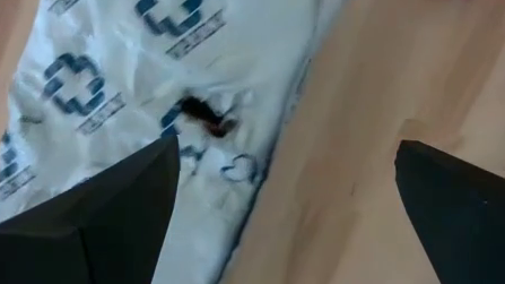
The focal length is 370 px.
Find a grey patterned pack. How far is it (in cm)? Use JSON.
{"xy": [150, 75], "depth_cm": 13.7}
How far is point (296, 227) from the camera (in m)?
0.22
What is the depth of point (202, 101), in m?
0.14
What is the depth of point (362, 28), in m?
0.20
